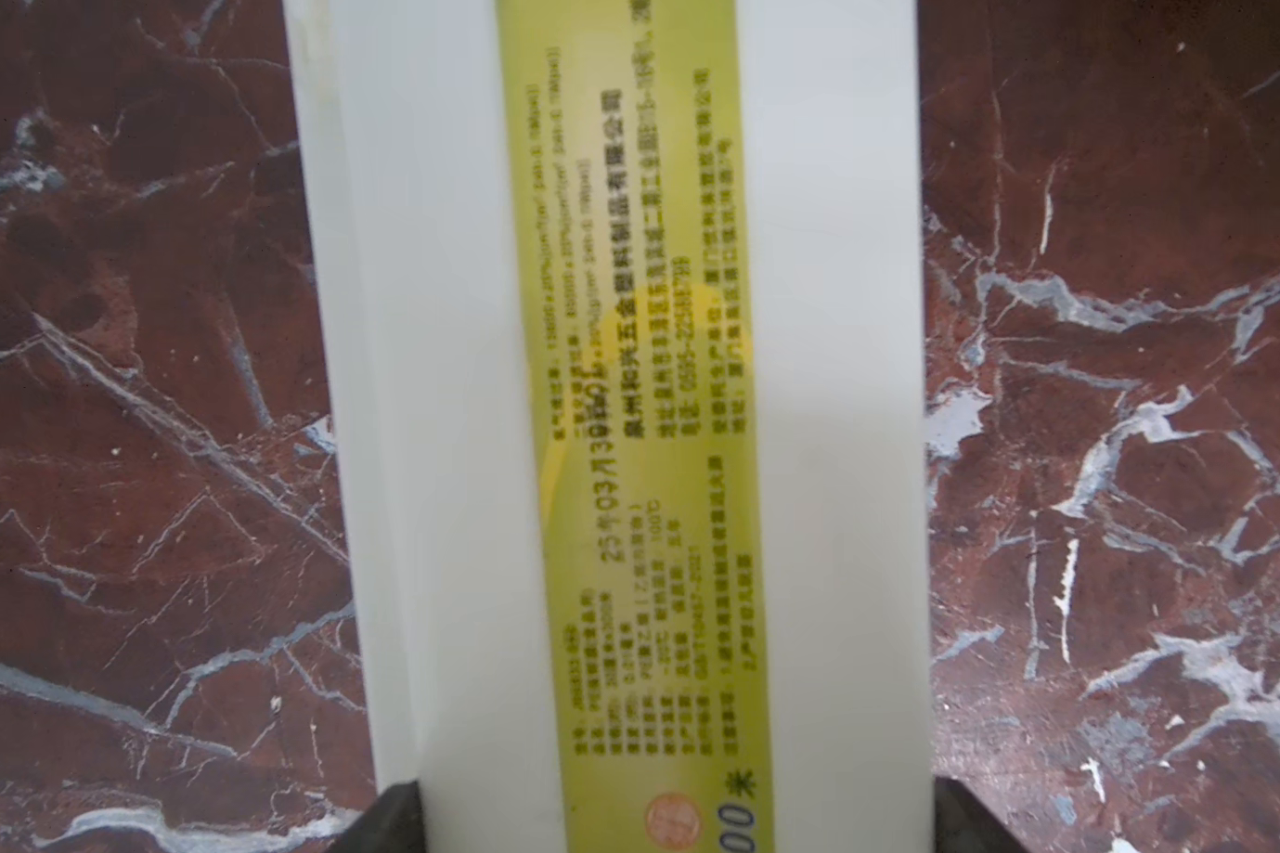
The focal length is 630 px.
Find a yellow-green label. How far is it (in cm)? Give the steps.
Location: (615, 38)
Opposite edges: (540, 498), (756, 484)
Apparent span = sqrt((756 - 540)^2 + (498 - 484)^2) = 216 px
Real span: about 2.9 cm
Depth = focal length * real span / apparent span = 630 * 2.9 / 216 = 8.5 cm
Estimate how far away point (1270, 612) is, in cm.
16.5
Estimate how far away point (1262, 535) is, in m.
0.163
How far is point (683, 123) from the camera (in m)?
0.078
